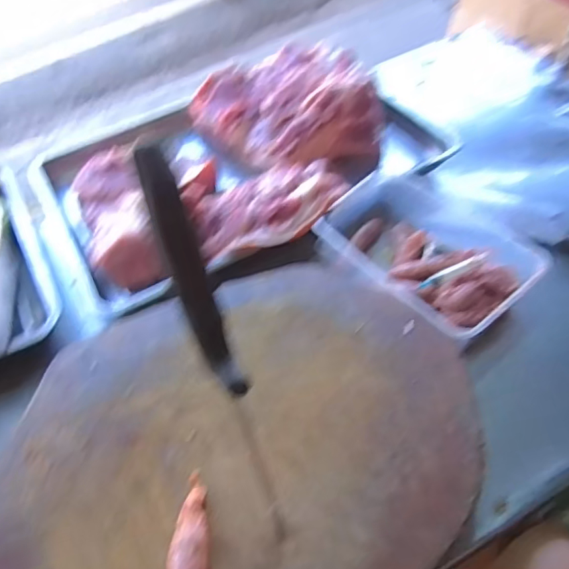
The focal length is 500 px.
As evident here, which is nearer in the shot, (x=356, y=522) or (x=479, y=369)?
(x=356, y=522)

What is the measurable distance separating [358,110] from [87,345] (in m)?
0.541

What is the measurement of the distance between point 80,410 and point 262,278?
24.8 cm

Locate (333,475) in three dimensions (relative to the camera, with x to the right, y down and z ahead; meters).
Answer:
(0.042, 0.171, 0.423)

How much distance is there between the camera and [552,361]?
2.137 feet

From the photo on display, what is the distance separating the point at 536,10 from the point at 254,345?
1517 millimetres

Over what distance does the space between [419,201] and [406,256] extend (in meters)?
0.113

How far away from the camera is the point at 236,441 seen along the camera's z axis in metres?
0.446

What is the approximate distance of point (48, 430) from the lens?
46.3 centimetres

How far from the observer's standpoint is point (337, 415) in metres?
0.465

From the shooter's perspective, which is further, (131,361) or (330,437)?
(131,361)

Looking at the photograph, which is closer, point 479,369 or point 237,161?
point 479,369

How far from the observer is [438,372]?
49.3 centimetres

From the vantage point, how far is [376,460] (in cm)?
43.3

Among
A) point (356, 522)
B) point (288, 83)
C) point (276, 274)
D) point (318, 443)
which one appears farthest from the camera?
point (288, 83)

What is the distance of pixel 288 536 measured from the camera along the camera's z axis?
0.386 metres

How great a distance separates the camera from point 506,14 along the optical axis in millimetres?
1641

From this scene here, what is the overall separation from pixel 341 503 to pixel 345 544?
0.034 m

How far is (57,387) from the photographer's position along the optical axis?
0.492m

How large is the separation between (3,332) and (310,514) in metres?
0.431

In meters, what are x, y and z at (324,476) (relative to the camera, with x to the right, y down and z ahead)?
(0.035, 0.172, 0.422)

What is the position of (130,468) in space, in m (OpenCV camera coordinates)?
(-0.142, 0.171, 0.431)

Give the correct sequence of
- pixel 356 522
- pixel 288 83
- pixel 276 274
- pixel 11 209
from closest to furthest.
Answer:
pixel 356 522 < pixel 276 274 < pixel 11 209 < pixel 288 83
